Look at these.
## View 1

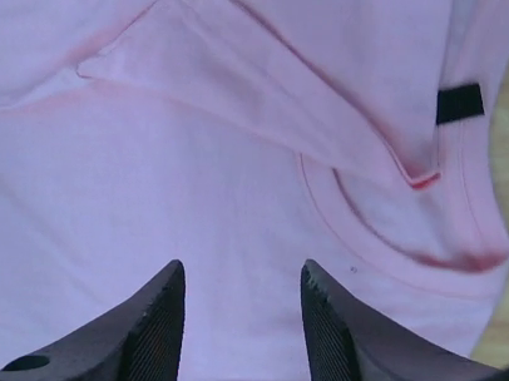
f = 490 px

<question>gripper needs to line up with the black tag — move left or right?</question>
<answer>right</answer>
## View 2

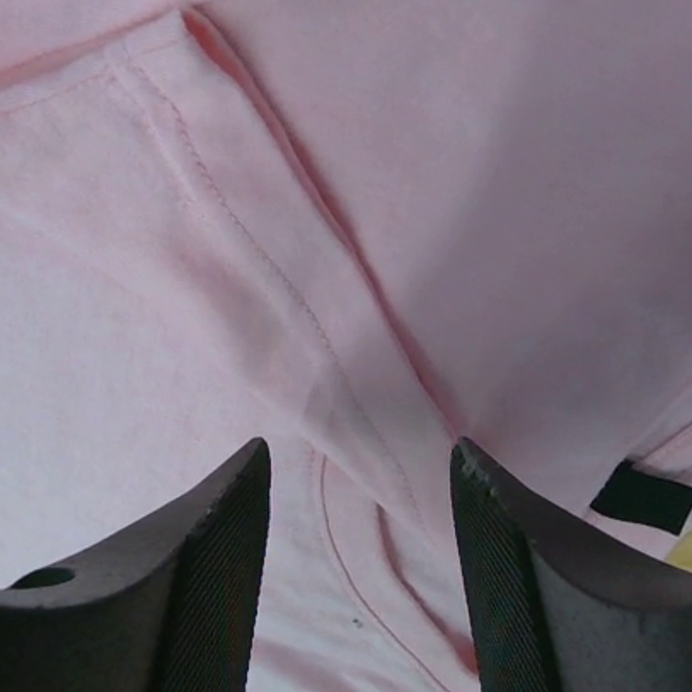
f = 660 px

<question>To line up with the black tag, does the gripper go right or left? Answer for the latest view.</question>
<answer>right</answer>
